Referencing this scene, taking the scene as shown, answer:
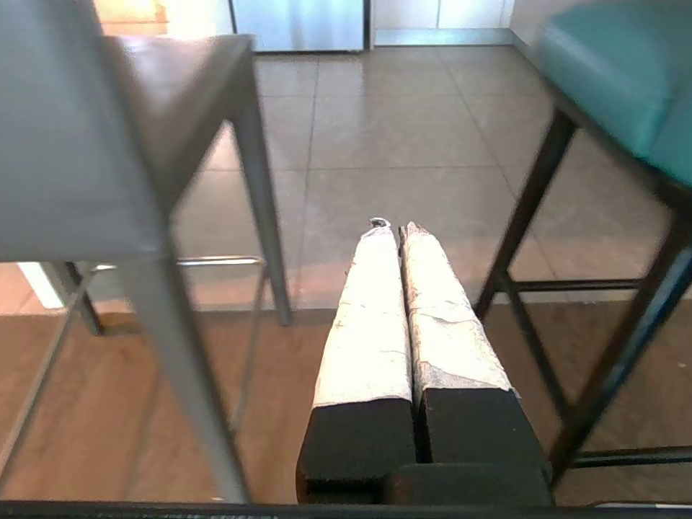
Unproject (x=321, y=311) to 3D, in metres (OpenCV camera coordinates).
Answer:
(-0.050, 0.113, 1.030)

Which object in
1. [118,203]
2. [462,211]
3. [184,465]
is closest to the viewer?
[118,203]

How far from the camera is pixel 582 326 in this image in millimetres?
974

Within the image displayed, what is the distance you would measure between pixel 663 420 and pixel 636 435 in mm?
66

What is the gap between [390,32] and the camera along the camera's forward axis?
2.328 m

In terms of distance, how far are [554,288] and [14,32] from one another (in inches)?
34.09

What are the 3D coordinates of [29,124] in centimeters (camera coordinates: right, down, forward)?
(-17.5, -7.5, 26.4)

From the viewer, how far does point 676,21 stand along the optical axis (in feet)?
1.520

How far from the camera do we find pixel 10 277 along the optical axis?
113.1 centimetres

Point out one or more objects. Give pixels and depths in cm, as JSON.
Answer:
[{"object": "grey stool", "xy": [23, 144], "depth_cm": 27.1}]

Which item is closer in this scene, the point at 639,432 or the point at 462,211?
the point at 639,432

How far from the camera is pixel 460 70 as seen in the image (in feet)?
6.922

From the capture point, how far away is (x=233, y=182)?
1.442 meters

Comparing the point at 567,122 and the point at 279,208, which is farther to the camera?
the point at 279,208

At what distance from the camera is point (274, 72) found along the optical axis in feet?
7.008

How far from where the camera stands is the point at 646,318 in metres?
0.466

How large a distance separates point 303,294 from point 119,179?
783mm

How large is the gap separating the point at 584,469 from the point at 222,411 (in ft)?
2.004
